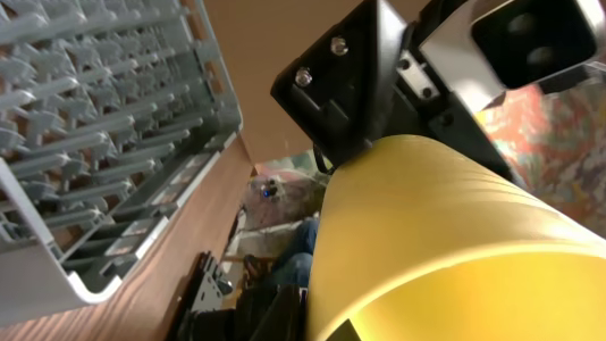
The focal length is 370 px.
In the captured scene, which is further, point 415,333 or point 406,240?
point 415,333

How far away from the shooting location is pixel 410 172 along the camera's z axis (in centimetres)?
9.6

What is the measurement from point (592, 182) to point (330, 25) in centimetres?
260.5

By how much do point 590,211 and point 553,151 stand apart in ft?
2.00

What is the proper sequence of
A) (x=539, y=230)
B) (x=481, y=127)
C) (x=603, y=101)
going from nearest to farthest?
(x=539, y=230)
(x=481, y=127)
(x=603, y=101)

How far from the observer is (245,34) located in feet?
2.70

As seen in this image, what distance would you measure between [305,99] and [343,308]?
10.1cm

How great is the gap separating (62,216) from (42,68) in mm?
161

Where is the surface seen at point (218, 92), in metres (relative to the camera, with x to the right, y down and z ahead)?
(-0.152, -0.140, 0.666)

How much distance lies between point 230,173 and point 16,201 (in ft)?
1.97

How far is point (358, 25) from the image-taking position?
14.8cm

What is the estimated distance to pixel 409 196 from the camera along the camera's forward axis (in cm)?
8.4

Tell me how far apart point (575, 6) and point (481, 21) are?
0.04 metres

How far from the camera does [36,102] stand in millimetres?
370

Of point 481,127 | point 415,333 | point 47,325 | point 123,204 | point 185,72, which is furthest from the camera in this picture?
point 185,72

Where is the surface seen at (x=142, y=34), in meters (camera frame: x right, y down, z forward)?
(-0.242, -0.205, 0.558)

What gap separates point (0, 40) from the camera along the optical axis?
0.34 m

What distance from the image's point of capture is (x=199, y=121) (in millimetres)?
582

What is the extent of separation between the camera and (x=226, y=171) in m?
0.82

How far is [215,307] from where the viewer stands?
59.5 cm

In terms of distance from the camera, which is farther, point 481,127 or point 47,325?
point 47,325

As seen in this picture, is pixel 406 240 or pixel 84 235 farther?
pixel 84 235

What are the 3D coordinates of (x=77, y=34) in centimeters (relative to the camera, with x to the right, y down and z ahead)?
(-26.8, -16.1, 44.0)
